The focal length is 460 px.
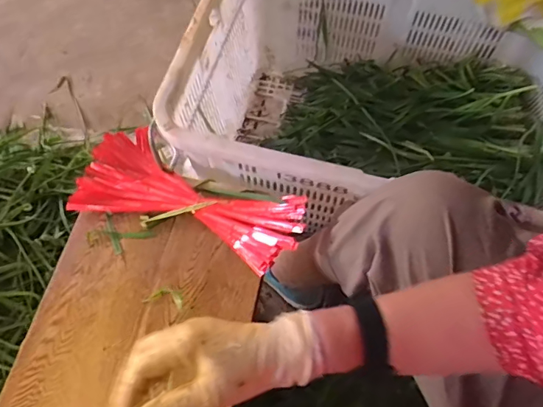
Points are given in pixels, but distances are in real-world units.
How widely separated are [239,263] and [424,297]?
0.334 meters

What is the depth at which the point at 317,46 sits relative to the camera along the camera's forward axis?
1.025m

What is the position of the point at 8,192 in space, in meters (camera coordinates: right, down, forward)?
(-0.538, -0.024, 0.943)

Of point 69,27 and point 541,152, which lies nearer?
point 541,152

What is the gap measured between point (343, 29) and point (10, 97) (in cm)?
82.4

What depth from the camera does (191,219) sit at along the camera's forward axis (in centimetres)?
71.1

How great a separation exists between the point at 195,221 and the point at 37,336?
10.61 inches

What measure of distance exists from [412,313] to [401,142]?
1.957ft

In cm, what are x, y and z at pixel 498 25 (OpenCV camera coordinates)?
(42.8, -33.6, 84.9)

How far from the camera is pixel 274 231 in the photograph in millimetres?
663

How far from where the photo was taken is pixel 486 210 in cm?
49.0

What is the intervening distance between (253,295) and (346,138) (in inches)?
16.88

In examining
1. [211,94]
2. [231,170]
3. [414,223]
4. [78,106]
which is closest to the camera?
[414,223]

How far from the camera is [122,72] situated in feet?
3.841

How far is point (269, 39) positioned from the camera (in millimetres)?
1039

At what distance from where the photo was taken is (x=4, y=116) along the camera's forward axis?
109.6 centimetres

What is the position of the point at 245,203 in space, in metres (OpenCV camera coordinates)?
(-0.039, -0.001, 0.702)

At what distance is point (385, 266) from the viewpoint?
53.8 centimetres

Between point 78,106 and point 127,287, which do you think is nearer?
point 127,287

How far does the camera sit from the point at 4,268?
83.8 centimetres

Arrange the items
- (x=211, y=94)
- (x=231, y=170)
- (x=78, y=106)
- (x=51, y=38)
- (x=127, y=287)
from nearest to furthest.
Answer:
(x=127, y=287) < (x=231, y=170) < (x=211, y=94) < (x=78, y=106) < (x=51, y=38)

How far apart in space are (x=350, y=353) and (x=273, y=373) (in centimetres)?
6.5

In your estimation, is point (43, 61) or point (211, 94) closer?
point (211, 94)
